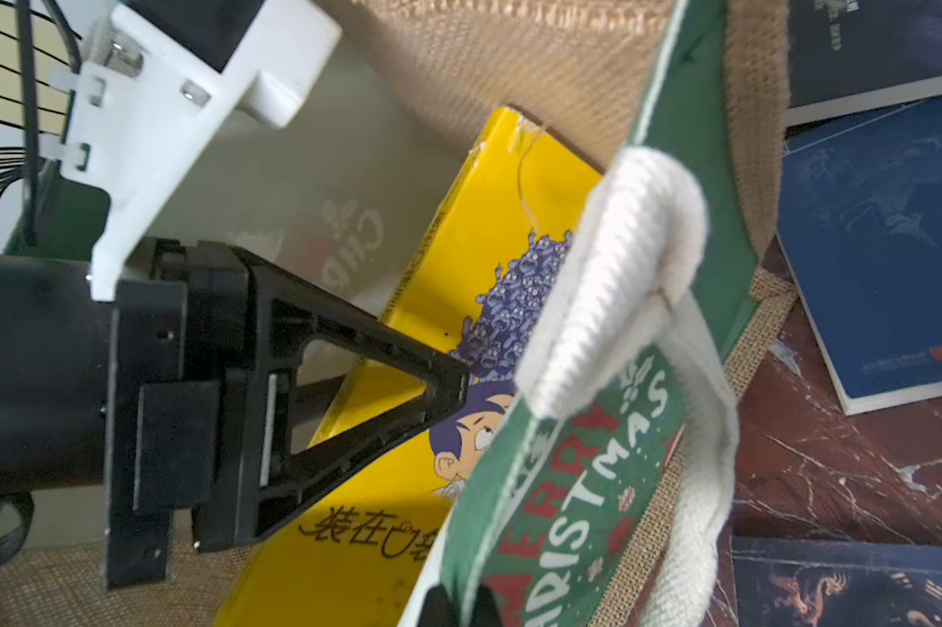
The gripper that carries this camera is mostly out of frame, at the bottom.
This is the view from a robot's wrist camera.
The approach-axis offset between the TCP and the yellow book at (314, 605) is 0.076 m.
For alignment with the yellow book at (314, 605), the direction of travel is left.
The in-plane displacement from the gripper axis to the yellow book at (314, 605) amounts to 0.055 m left and 0.102 m down.
